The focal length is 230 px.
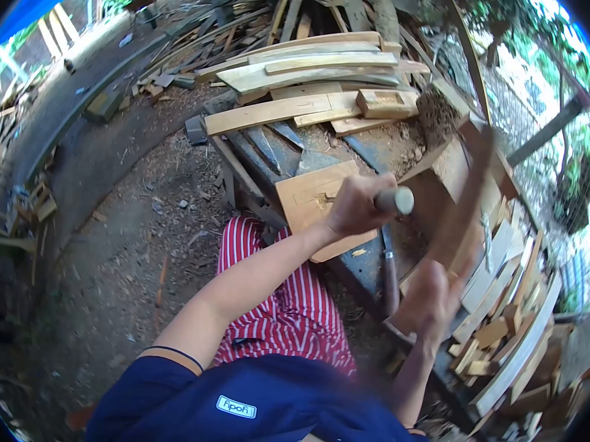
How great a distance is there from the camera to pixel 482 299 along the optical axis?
0.389 metres

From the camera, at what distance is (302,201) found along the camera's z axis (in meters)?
0.463

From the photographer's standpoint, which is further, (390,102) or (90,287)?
(90,287)

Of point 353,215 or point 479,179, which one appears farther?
point 353,215

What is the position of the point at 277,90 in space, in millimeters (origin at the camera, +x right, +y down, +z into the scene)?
(-45, -360, 551)

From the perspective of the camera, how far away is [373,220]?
285 millimetres

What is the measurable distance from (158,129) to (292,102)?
1102 millimetres

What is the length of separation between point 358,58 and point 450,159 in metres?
0.375

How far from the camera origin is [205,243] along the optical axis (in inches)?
42.87

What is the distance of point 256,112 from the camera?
49.5 centimetres

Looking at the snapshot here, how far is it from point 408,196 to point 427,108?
459 millimetres

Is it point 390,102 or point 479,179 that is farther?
point 390,102

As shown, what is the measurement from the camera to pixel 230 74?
1.574ft

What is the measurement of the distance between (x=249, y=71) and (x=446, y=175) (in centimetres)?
52.0

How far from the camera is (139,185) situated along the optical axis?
1104 mm

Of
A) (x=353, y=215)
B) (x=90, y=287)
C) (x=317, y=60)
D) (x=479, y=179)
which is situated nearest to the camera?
(x=479, y=179)

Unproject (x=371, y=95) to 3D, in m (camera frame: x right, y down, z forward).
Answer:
(0.201, -0.325, 0.499)

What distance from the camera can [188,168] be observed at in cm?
115.4

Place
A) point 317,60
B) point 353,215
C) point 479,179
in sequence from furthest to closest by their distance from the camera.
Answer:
point 317,60
point 353,215
point 479,179

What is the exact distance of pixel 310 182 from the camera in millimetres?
469

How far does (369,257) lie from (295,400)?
36.3 cm

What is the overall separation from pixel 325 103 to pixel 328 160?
0.557ft

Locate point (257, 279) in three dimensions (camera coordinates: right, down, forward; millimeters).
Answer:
(-48, 75, 282)
